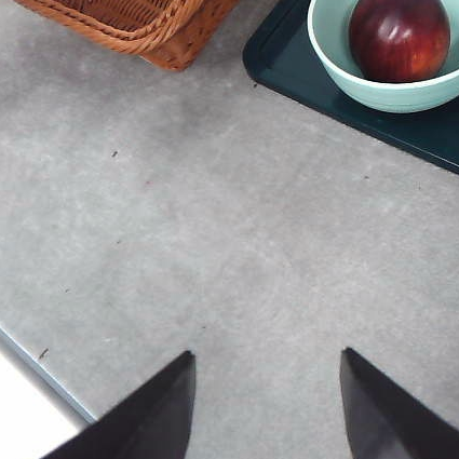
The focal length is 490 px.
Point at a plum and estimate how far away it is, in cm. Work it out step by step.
Pixel: (397, 36)
Opposite edges: (349, 37), (449, 37)
Span in the image = 449 - 349 = 100 px
Real span: about 5.9 cm
Distance = focal length * real span / span in the image = 490 * 5.9 / 100 = 28.9 cm
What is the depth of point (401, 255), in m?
0.294
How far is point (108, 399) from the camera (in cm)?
31.2
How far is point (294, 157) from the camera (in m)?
0.339
